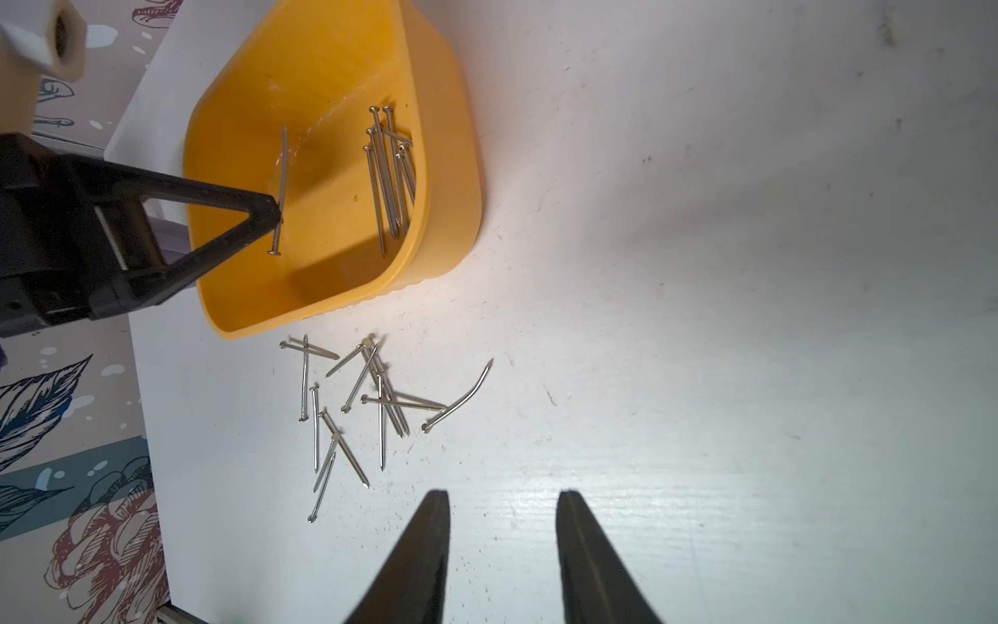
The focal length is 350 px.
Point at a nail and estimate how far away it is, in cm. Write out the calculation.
Location: (369, 133)
Edges: (367, 145), (383, 256)
Span in the image = sqrt((383 - 367)^2 + (256 - 145)^2) = 112 px
Actual span: about 7.6 cm
Distance = focal length * actual span / span in the image = 350 * 7.6 / 112 = 23.8 cm
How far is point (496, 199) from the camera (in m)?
0.206
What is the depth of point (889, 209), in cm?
12.5
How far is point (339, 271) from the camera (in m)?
0.278
